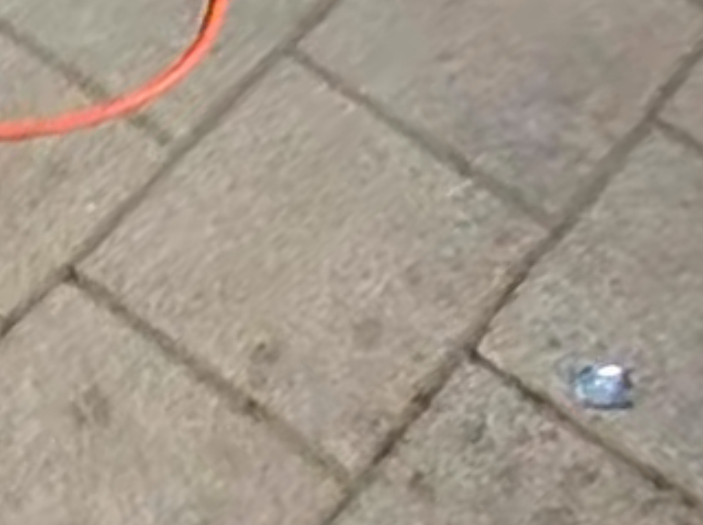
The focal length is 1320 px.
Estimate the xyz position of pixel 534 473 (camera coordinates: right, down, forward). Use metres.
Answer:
(0.121, 0.140, 0.883)

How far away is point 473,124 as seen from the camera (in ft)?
3.263

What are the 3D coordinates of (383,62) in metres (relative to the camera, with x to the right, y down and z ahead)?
(0.024, -0.156, 1.046)

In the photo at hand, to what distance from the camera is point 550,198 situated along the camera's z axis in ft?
3.176

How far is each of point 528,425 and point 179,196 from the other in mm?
297

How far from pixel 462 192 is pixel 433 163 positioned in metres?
0.030

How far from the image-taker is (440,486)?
0.873 metres

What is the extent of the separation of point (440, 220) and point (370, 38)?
7.28 inches

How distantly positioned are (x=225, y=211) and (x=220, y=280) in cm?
5.4

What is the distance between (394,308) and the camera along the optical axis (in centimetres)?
92.9

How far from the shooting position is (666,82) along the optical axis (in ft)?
3.483

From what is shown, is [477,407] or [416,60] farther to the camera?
[416,60]

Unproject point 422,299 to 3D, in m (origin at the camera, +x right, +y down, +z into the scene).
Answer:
(0.049, 0.027, 0.933)

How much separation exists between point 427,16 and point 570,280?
268mm

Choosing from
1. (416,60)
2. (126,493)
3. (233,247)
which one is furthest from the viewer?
(416,60)

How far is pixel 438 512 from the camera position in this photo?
0.863 metres

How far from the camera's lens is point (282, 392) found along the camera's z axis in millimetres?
886

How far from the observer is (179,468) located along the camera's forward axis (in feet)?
2.792

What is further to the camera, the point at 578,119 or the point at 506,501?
the point at 578,119

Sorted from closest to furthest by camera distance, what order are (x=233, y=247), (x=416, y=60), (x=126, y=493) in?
(x=126, y=493)
(x=233, y=247)
(x=416, y=60)

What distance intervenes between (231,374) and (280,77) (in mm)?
237

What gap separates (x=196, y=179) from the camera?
3.155 ft
